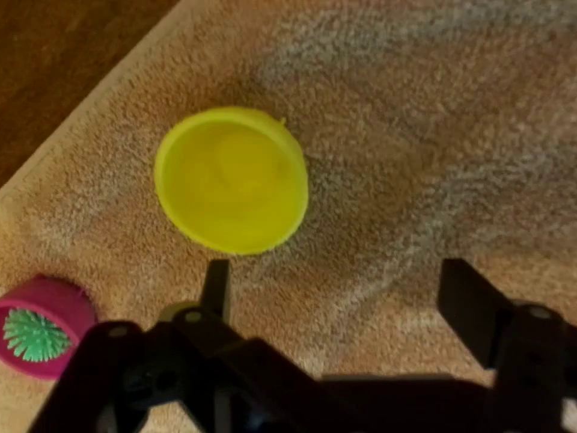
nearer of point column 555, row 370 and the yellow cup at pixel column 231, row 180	point column 555, row 370
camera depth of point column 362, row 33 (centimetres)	16.5
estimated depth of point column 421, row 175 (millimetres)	192
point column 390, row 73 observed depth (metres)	0.173
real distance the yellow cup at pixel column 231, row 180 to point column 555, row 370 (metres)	0.137
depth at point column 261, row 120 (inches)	6.5
